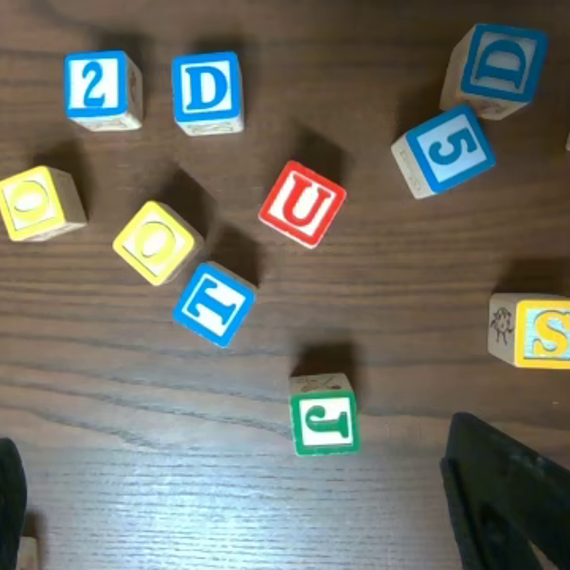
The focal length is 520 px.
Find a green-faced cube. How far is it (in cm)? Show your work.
Position in the image: (323, 402)
Edges: (320, 376), (328, 453)
Span in pixels = sqrt((328 - 320)^2 + (453 - 376)^2) = 77 px
Real span: about 3.6 cm
Depth = focal length * real span / span in pixels = 520 * 3.6 / 77 = 24.3 cm
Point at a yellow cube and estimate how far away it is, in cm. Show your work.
Position in the image: (157, 243)
Edges: (131, 218), (181, 265)
Span in pixels = sqrt((181 - 131)^2 + (265 - 218)^2) = 69 px
Real span: about 3.2 cm
Depth = focal length * real span / span in pixels = 520 * 3.2 / 69 = 24.1 cm
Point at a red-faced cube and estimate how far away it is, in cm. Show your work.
Position in the image: (306, 198)
Edges: (285, 235), (319, 174)
Span in pixels = sqrt((319 - 285)^2 + (235 - 174)^2) = 70 px
Real span: about 3.1 cm
Depth = focal length * real span / span in pixels = 520 * 3.1 / 70 = 23.0 cm
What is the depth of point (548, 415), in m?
0.25
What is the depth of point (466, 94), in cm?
21.9
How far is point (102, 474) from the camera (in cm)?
28.5
